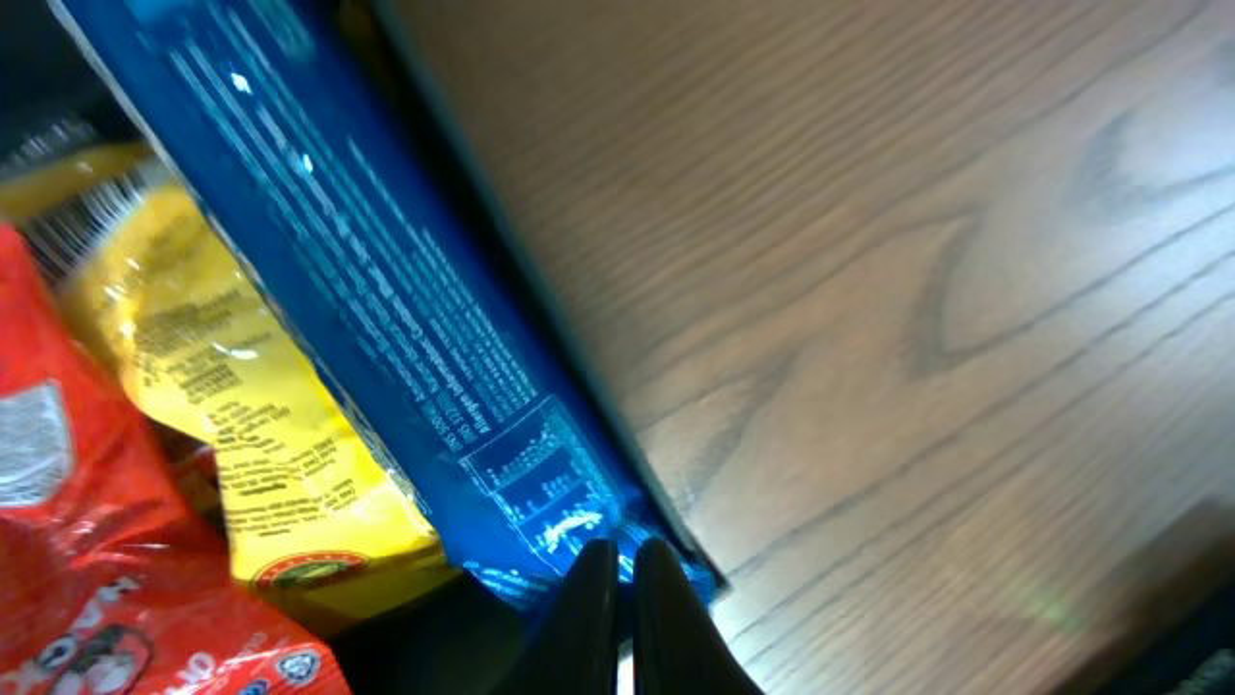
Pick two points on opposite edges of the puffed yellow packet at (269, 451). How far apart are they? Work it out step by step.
Physical span ≈ 12.5 cm
Edges: (97, 189), (376, 613)
Span in the image = sqrt((376 - 97)^2 + (613 - 189)^2) = 508 px
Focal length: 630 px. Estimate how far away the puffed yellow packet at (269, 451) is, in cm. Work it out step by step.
Distance from the camera = focal length * physical span / span in the image = 630 * 12.5 / 508 = 15.5 cm
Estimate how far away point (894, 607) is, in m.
0.238
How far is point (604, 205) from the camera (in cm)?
19.8
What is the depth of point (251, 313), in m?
0.137
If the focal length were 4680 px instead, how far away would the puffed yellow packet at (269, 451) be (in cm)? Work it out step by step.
Distance from the camera = focal length * physical span / span in the image = 4680 * 12.5 / 508 = 115.2 cm
